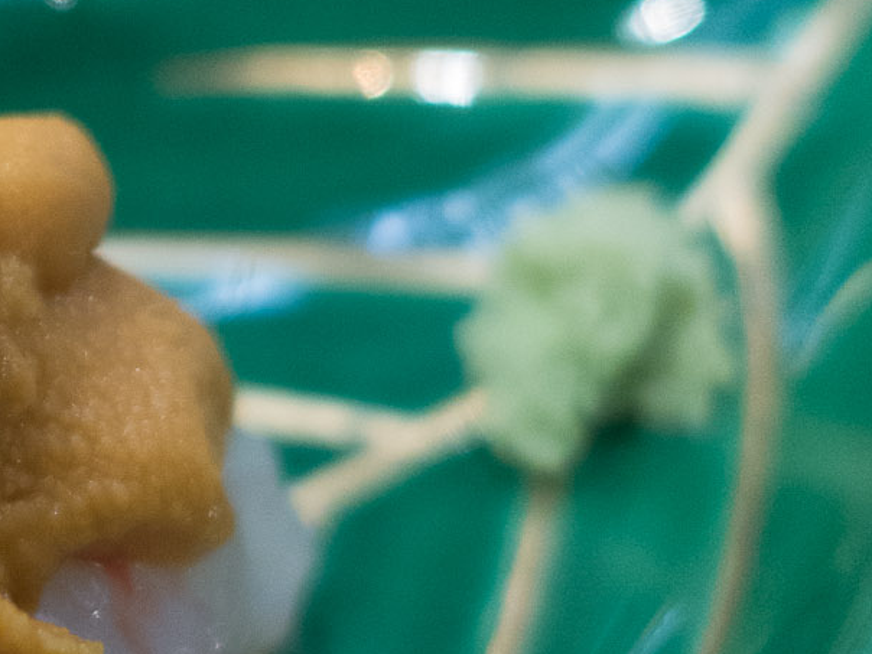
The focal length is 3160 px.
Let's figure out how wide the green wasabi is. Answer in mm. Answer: About 17 mm.
